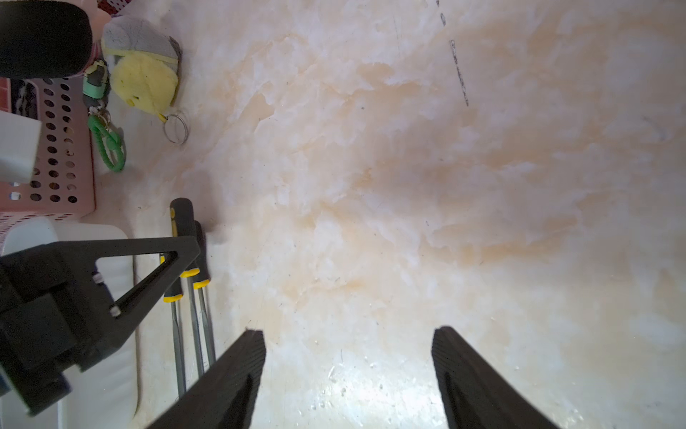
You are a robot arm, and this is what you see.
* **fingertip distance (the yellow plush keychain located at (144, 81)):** 29.2 cm
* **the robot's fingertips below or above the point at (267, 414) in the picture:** above
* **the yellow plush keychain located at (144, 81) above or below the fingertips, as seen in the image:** above
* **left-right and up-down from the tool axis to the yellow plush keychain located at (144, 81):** 19.6 cm to the left / 8.9 cm up
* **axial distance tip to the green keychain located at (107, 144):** 24.7 cm
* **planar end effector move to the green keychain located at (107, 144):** 30.8 cm to the left / 2.2 cm up
